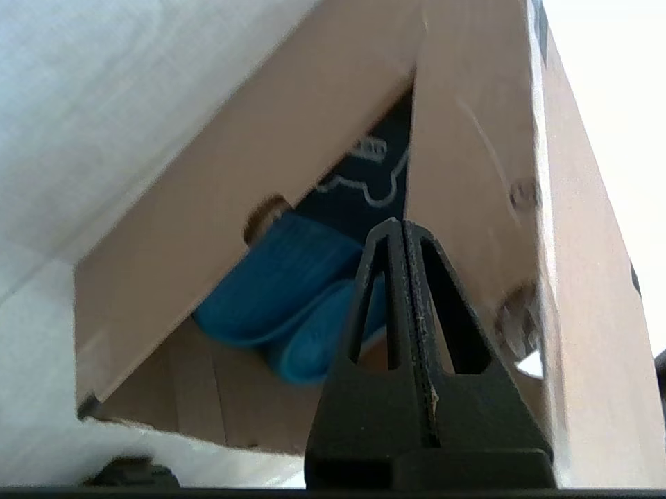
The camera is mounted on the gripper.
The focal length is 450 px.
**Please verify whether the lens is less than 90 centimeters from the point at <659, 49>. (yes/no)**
yes

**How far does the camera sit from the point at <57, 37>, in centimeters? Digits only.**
23

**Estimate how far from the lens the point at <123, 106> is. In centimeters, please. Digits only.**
26

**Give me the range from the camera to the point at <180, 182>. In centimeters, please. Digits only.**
27

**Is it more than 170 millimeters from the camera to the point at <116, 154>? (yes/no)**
yes

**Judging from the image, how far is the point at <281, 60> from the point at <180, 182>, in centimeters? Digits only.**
9

